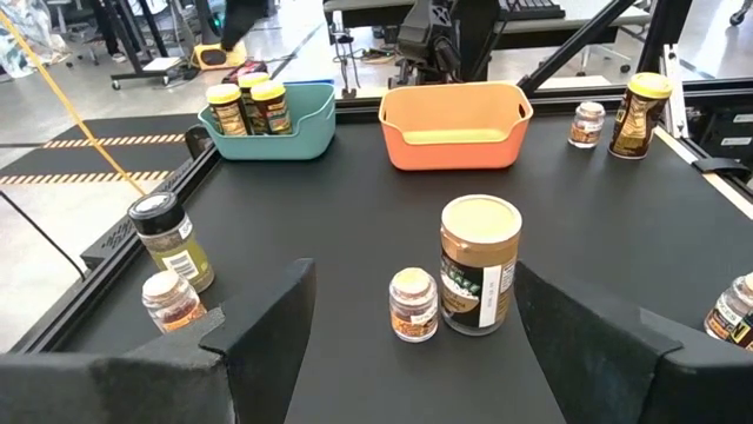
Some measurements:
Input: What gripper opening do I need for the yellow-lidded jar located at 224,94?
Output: 4.8 centimetres
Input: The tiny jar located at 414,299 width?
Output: 3.9 centimetres
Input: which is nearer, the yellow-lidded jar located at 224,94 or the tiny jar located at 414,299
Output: the tiny jar
